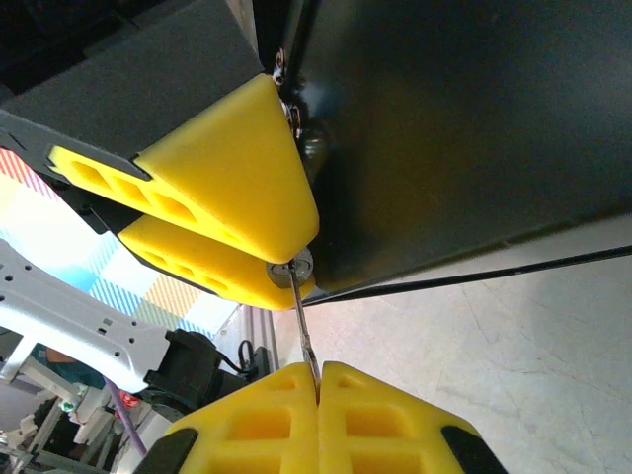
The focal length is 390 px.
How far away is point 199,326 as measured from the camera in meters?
0.785

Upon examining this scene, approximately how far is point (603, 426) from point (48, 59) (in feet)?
0.896

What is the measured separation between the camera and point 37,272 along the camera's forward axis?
0.357 meters

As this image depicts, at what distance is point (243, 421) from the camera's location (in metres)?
0.070

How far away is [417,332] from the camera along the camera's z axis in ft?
1.103

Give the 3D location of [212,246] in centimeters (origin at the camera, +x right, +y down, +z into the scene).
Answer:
(-3.0, 0.2, 11.9)

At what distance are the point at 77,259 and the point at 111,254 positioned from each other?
0.058m

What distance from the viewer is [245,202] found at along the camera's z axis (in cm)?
8.4

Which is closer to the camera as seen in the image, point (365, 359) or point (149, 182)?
point (149, 182)

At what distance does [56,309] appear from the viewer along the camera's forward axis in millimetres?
357

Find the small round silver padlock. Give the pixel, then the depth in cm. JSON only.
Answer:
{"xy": [289, 271], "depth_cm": 10.8}

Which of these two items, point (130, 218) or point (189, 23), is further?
point (130, 218)

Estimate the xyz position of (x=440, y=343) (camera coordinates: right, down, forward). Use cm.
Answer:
(10.3, 8.3, 30.8)

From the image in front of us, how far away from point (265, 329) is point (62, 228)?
39.7cm

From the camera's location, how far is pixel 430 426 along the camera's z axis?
0.205 ft

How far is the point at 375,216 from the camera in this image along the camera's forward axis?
90 millimetres

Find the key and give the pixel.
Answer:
(302, 326)

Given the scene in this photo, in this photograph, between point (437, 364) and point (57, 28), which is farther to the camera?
point (437, 364)
